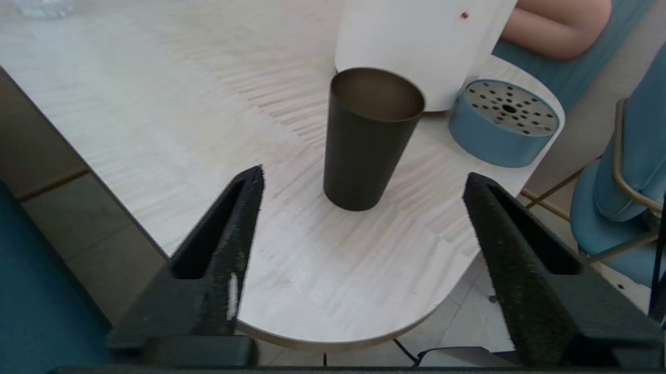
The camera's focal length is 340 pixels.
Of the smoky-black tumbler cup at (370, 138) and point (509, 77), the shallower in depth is the smoky-black tumbler cup at (370, 138).
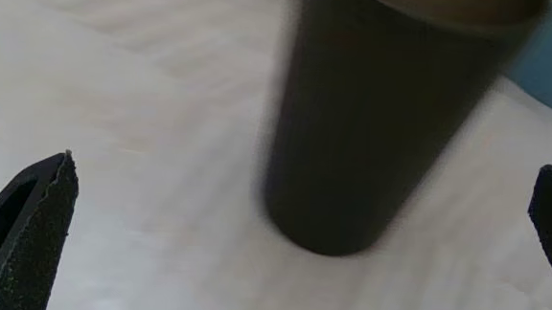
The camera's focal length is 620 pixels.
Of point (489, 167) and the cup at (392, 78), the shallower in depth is the cup at (392, 78).
